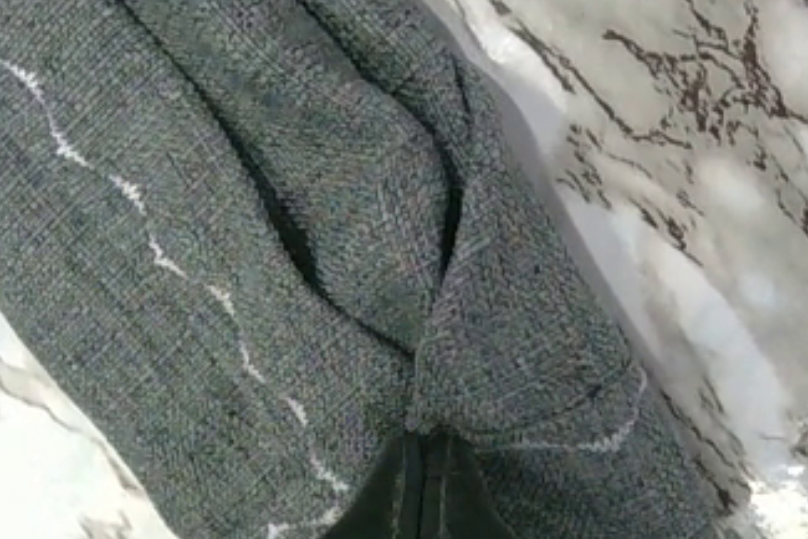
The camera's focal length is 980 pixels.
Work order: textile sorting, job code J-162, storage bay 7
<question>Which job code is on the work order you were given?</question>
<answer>J-162</answer>
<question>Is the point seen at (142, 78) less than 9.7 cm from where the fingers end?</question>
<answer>yep</answer>
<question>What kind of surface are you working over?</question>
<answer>A pale, marble-patterned surface</answer>
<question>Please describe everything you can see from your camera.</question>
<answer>A piece of dark grey woven fabric, folded over itself and marked with thin, wavy white lines, fills most of the view. It lies on a pale surface with brown and grey marble-like veining. Dark gripper tips reach in at the bottom of the picture, right by the folds.</answer>
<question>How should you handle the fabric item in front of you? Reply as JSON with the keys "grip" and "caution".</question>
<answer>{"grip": "pinch a fold of the fabric gently between the fingertips", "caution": "lift slowly so that it doesn't snag or slip out"}</answer>
